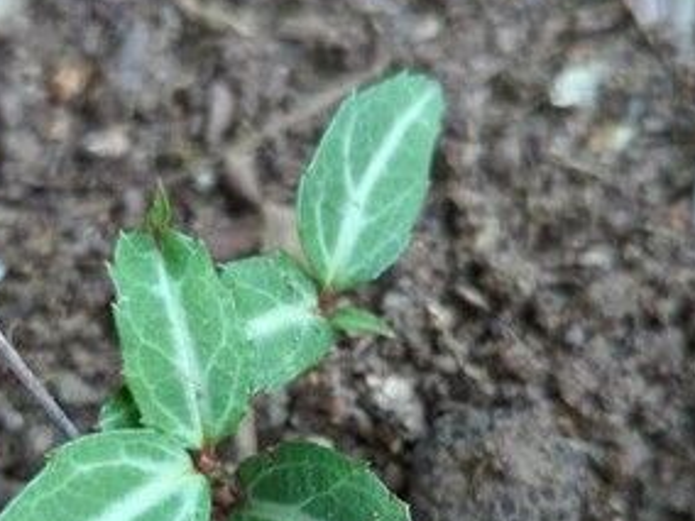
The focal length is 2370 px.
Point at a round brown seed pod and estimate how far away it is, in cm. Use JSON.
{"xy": [495, 490], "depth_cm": 29.3}
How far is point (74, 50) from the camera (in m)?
0.327
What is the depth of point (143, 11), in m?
0.331
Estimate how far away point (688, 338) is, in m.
0.318
